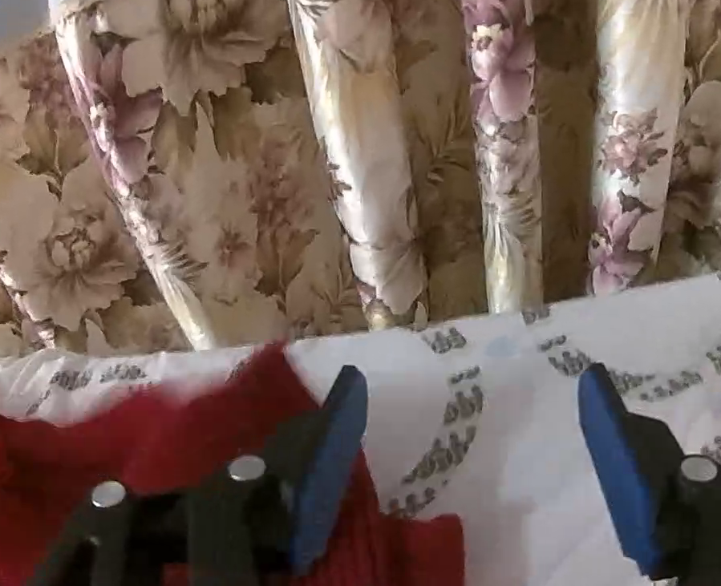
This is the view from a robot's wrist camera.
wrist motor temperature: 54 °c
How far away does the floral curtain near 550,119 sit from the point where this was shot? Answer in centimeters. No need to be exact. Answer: 38 cm
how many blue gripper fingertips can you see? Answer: there are two blue fingertips.
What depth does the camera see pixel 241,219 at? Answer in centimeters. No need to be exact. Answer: 46 cm
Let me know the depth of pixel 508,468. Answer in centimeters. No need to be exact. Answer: 23 cm
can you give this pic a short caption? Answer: gripper over red knit fabric
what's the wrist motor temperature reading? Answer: 54 °c
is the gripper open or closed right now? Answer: the gripper is open.
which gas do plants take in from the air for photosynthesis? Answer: carbon dioxide
